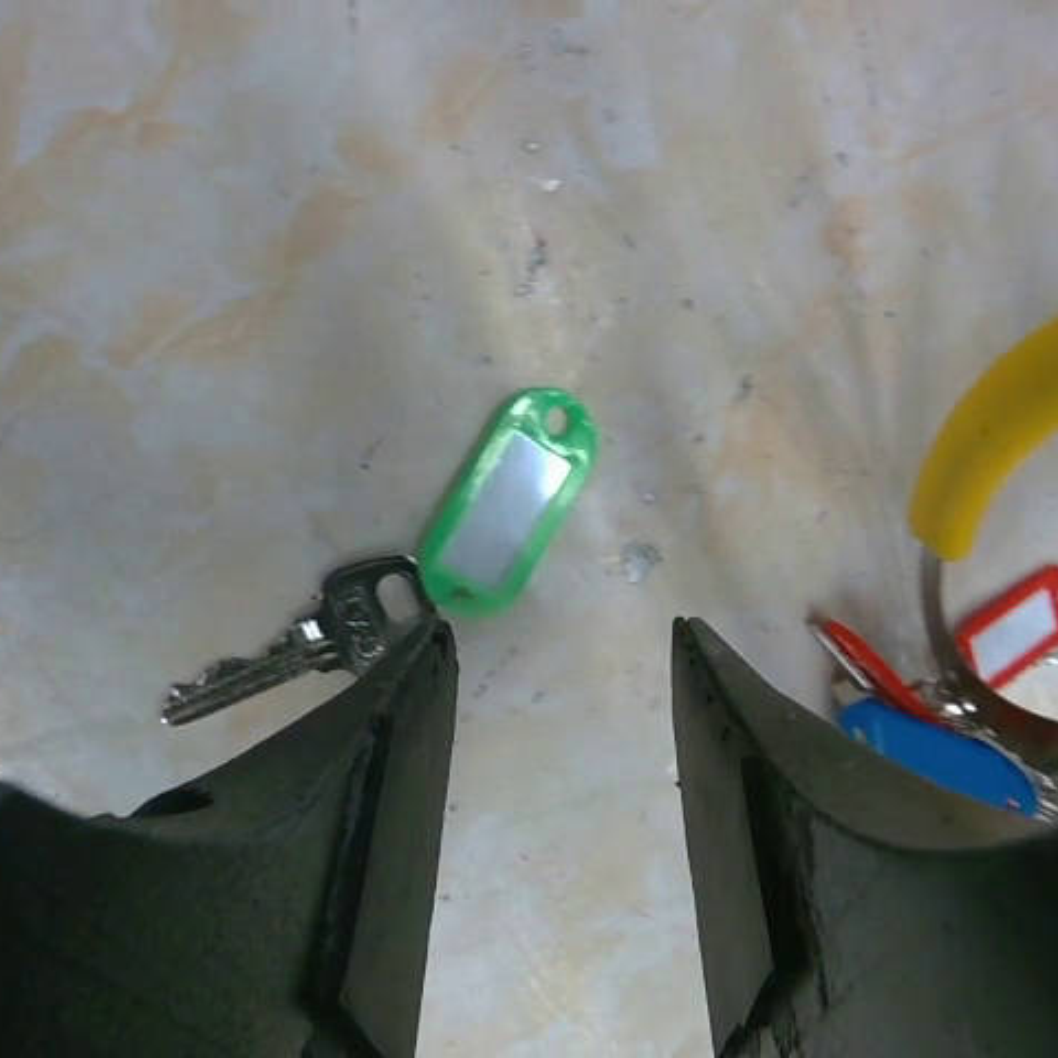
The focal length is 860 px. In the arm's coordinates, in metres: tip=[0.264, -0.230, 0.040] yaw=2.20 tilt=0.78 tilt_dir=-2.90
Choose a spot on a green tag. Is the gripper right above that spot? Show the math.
Green tag: pixel (508, 505)
Where the gripper would land: (517, 602)
Error right in the image ≈ -0.002 m
Error up in the image ≈ 0.020 m
Image right, in the arm's axes = (cos(yaw), sin(yaw)) = (cos(2.20), sin(2.20)) = (-0.589, 0.808)
Image up, in the arm's axes = (-sin(yaw), cos(yaw)) = (-0.808, -0.589)
Move = error right * image right + error up * image up = -0.002 * (-0.589, 0.808) + 0.020 * (-0.808, -0.589) = (-0.015, -0.013) m
New position = tip + move = (0.264, -0.230) + (-0.015, -0.013) = (0.249, -0.243) m
Distance to move = sqrt((-0.015)^2 + (-0.013)^2) = 0.01985 m
Lined up (within 0.02 m)? 0.01985 < 0.02, so yes
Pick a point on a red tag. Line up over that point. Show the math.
Red tag: pixel (1006, 638)
Where the gripper would land: (517, 602)
Error right in the image ≈ 0.138 m
Error up in the image ≈ -0.024 m
Image right, in the arm's axes = (cos(yaw), sin(yaw)) = (cos(2.20), sin(2.20)) = (-0.589, 0.808)
Image up, in the arm's axes = (-sin(yaw), cos(yaw)) = (-0.808, -0.589)
Move = error right * image right + error up * image up = 0.138 * (-0.589, 0.808) + (-0.024) * (-0.808, -0.589) = (-0.062, 0.126) m
New position = tip + move = (0.264, -0.230) + (-0.062, 0.126) = (0.202, -0.104) m
Distance to move = sqrt((-0.062)^2 + 0.126^2) = 0.140 m
Lined up to begin with (within 0.02 m)? 0.140 >= 0.02, so no
